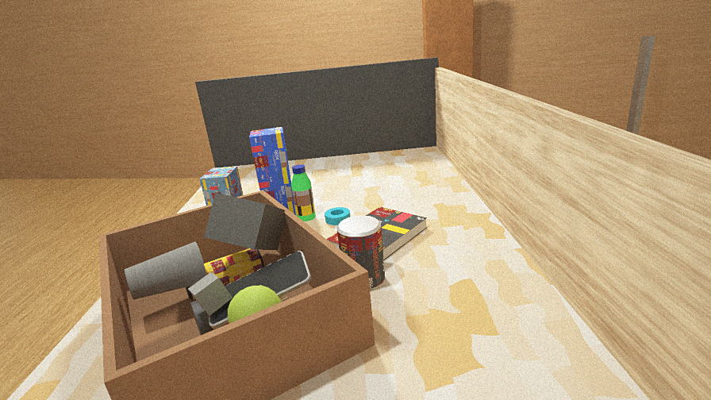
1. how far is it the cup at pixel (167,272) to the block at pixel (210,293)
(Unit: inches) A rough figure will do. Spell it out.
Four inches.
2. Checking: how far is the surface at (405,240) from the can at pixel (363,245) (inches)? A rough figure will do. Spell it out.
Eight inches.
3. Is it the can at pixel (363,245) or the block at pixel (210,293) that's farther from the camera?
The can.
4. Depth comparison between the surface at (448,229) and the cup at pixel (167,272): which is farther?
The surface at (448,229).
5. Quick one: the surface at (674,378) or the surface at (405,240), which is farther out from the camera?
The surface at (405,240).
